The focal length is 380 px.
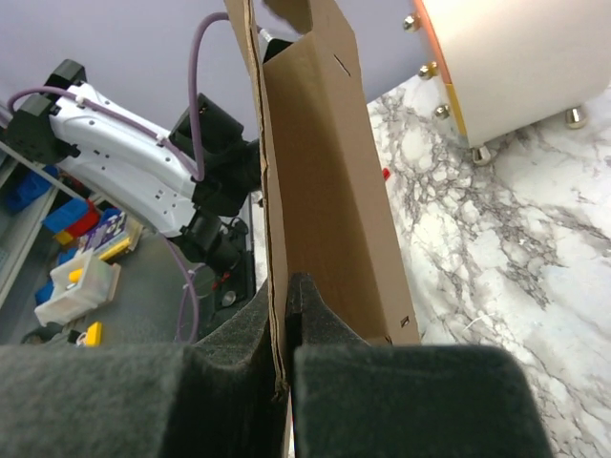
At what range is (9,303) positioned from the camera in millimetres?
2131

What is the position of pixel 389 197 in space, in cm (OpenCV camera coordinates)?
(13.6, -5.6, 61.9)

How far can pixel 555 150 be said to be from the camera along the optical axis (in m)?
0.51

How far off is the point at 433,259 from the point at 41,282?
2622mm

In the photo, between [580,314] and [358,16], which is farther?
[358,16]

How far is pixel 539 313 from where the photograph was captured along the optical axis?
1.332 ft

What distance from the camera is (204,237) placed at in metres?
0.64

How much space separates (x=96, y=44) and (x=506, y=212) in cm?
75.7

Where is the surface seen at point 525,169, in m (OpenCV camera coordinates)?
(0.301, -0.085, 0.514)

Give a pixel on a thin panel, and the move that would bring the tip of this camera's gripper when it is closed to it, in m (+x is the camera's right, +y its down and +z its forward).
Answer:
[320, 191], offset (0.013, -0.038, 0.036)

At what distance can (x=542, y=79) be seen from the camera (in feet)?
1.39

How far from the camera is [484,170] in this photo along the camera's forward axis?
1.803 feet

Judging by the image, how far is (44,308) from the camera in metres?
0.85

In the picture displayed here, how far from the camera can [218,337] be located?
0.269 ft

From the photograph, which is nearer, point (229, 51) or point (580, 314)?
point (580, 314)

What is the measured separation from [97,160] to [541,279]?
0.57 metres

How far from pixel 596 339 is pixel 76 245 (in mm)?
2731
